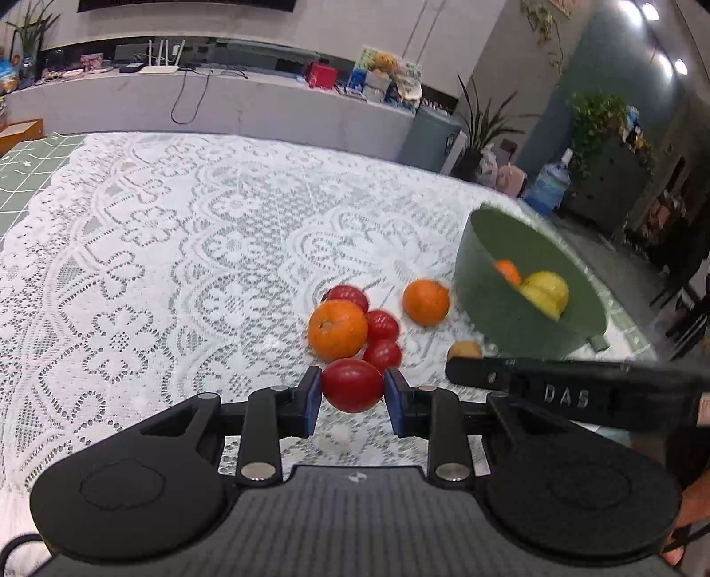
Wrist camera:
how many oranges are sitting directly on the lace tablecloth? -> Two oranges are sitting directly on the tablecloth.
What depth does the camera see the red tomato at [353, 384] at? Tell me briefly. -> Close to 14.0 centimeters.
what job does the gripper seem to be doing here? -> It seems to be picking up produce from the table, probably to put it in the green bowl.
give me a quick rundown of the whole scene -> A black gripper is over a table with a white lace cloth, with a round red item between its fingertips. More red items and some oranges are on the cloth, and a green bowl on the right holds orange and yellow fruit. Behind the table there's a long counter with a white router and assorted items, plus some plants and a water jug.
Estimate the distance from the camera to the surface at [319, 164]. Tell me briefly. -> Its depth is about 49.4 centimeters.
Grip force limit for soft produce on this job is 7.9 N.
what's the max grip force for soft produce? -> 7.9 N
